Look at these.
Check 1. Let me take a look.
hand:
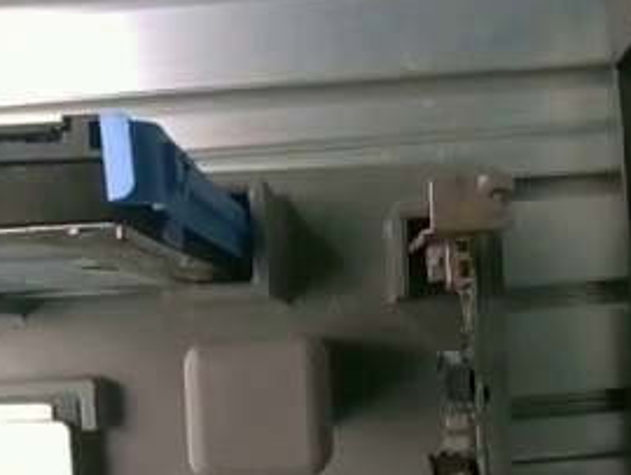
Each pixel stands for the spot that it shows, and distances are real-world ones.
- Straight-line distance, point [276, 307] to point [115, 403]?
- 6.6 cm
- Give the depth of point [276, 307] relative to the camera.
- 33.0 cm
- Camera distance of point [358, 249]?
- 33.1 cm
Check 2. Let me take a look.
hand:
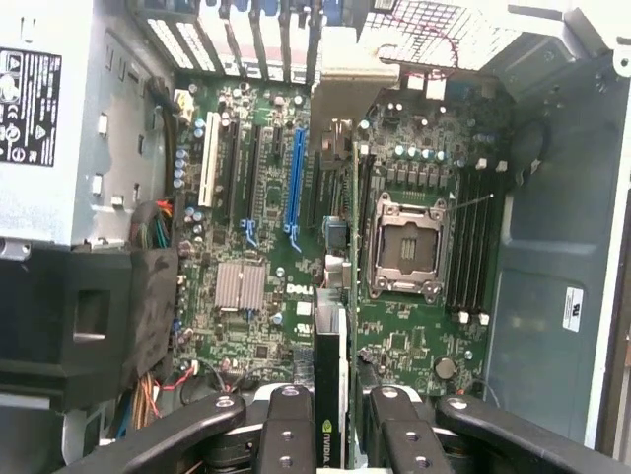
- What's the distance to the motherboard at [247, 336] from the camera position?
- 37.4 cm
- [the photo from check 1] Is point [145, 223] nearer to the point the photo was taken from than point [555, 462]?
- yes
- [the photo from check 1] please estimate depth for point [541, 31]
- 33.8 cm
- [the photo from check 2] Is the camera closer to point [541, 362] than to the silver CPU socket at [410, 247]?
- yes
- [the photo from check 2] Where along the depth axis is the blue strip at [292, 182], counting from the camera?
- 36.7 cm
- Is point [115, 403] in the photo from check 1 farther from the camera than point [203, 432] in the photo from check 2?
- yes
